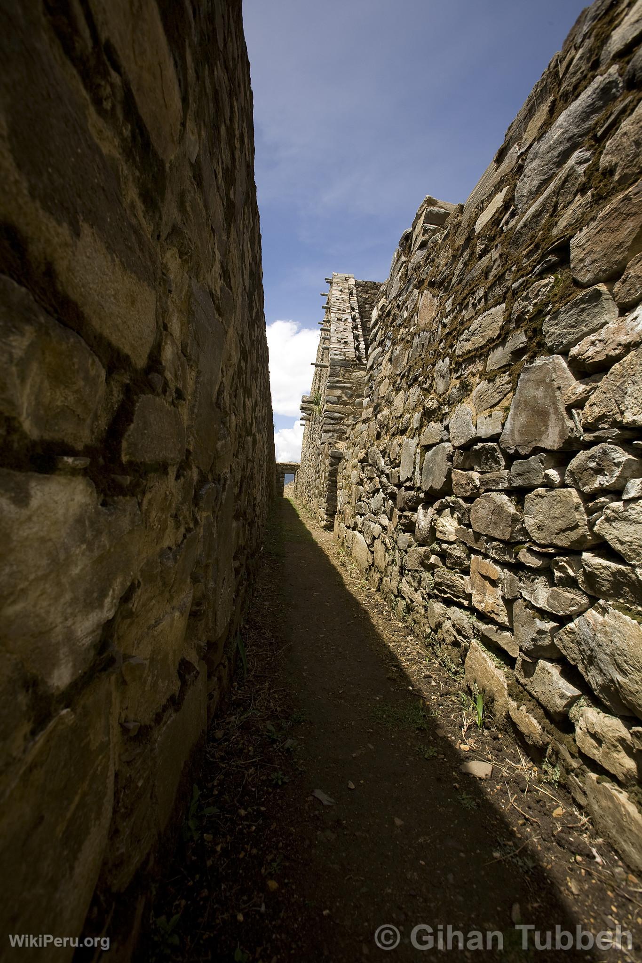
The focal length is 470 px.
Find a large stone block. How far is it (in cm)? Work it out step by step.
Position in the image: (565, 136)
Endpoints: (515, 205), (616, 67)
Apparent size = sqrt((616 - 515)**2 + (205 - 67)**2) = 171 px
Physical size ~ 83.3 cm
Depth = focal length * physical size / apparent size = 470 * 83.3 / 171 = 229.0 cm
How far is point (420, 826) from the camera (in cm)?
193.2
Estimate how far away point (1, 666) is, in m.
0.914
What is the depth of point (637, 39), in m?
1.937
